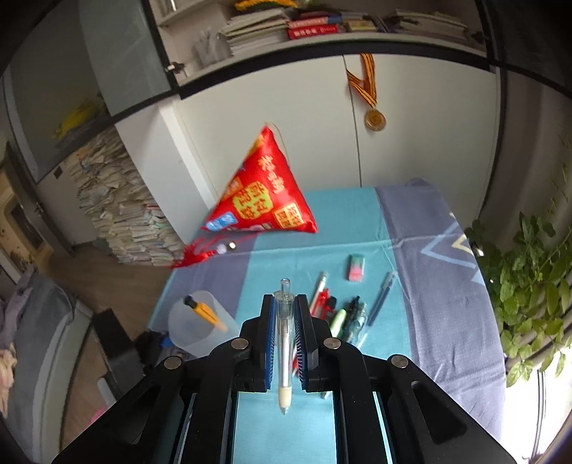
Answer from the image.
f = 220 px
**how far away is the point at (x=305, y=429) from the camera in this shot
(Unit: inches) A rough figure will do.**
7 inches

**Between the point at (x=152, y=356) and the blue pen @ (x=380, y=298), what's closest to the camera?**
The point at (x=152, y=356)

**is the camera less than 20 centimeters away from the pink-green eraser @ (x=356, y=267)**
Nope

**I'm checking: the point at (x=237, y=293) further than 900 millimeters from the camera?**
Nope

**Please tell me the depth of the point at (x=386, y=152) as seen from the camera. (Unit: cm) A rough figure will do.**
57 centimeters

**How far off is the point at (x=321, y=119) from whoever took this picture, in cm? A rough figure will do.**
54 centimeters

